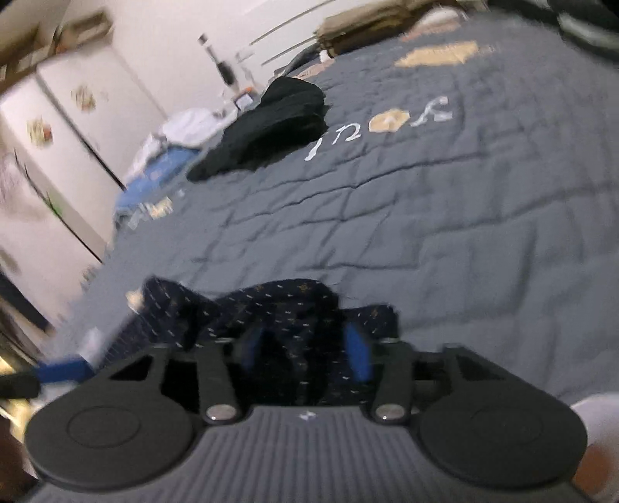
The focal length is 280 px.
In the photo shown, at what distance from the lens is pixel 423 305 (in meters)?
0.150

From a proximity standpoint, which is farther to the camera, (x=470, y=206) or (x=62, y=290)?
(x=62, y=290)

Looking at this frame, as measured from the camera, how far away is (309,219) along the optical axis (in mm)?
265

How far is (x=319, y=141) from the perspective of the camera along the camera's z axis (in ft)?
1.234

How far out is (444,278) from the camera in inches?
6.06

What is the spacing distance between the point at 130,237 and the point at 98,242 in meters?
1.519

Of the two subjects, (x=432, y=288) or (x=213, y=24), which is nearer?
(x=432, y=288)

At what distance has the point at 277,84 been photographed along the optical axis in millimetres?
717

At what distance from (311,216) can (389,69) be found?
1.657 feet

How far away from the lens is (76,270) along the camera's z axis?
69.49 inches

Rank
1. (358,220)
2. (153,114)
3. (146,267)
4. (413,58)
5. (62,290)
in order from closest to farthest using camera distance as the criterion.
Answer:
(358,220) < (146,267) < (413,58) < (62,290) < (153,114)

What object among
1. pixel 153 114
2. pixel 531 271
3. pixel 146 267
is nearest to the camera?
pixel 531 271

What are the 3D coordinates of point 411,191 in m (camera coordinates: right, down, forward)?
(0.087, -0.056, 0.222)

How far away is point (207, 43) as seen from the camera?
4.876ft

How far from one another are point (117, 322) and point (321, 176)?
34.3 cm

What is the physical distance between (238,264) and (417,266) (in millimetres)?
172

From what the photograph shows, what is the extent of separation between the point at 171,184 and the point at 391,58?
698mm

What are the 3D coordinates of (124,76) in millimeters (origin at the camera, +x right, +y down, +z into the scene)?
(-1528, -1535, 1691)

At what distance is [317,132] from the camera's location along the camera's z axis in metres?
0.388

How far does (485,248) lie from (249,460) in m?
0.167

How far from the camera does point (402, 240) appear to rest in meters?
0.192

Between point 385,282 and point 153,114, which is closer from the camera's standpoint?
point 385,282

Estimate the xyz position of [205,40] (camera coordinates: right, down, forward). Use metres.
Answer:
(-0.694, -1.505, 1.467)
